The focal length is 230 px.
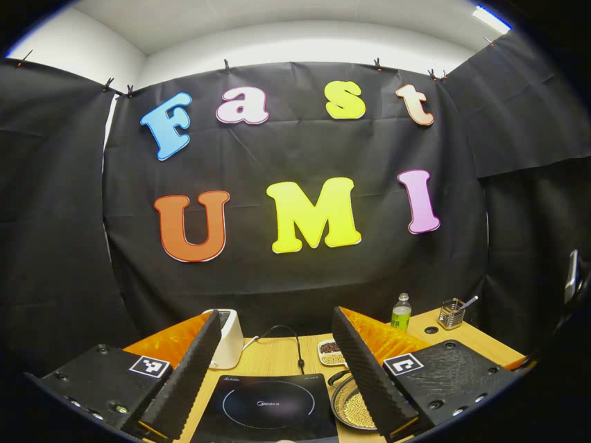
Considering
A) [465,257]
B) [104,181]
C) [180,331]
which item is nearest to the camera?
[180,331]

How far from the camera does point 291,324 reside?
0.763 meters

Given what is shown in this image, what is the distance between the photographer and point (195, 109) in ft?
2.464

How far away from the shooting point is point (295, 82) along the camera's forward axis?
0.785 metres

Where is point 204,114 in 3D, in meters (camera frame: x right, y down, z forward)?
(-0.366, -0.496, 0.754)

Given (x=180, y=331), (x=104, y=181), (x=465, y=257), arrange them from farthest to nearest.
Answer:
(x=465, y=257)
(x=104, y=181)
(x=180, y=331)

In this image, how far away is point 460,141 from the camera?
0.818 m

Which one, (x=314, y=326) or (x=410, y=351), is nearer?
(x=410, y=351)

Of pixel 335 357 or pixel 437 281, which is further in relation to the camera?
pixel 437 281

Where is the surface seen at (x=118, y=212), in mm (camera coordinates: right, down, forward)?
(-734, -39, 713)

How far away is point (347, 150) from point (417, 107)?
19.84 inches

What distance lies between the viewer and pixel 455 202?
811 mm

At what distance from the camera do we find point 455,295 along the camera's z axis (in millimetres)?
779

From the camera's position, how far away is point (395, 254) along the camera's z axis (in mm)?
797

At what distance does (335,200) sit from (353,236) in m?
0.164

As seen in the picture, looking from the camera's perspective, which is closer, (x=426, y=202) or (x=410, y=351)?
(x=410, y=351)

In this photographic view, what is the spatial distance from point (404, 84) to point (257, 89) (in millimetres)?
735

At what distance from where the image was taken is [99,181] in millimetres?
653

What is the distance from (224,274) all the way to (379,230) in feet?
1.977

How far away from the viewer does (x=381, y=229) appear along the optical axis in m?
0.798

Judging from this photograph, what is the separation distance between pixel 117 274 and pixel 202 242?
0.457 metres

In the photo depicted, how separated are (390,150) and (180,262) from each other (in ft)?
3.156

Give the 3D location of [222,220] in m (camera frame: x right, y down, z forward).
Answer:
(-0.259, -0.005, 0.756)
